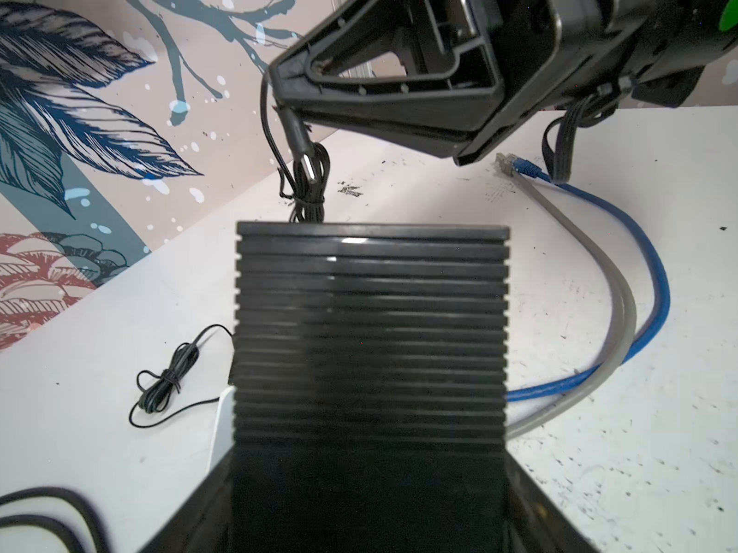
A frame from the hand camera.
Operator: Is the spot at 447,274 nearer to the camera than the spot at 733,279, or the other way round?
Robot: The spot at 447,274.
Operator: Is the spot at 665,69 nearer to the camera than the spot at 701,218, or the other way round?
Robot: The spot at 665,69.
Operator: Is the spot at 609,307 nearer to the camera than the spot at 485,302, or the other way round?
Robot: The spot at 485,302.
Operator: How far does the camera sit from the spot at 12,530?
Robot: 0.214 m.
